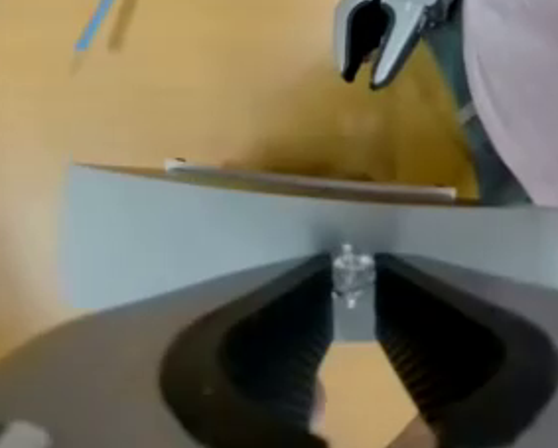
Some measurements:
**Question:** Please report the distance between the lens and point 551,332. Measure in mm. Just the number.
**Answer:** 50

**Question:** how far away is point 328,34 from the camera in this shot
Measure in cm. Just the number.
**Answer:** 35.9

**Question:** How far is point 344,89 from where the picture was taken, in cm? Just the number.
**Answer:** 36.8

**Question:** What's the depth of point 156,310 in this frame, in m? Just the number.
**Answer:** 0.082

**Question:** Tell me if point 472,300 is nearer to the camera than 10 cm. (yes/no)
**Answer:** yes

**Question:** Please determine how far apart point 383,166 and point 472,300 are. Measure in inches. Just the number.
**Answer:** 13.4

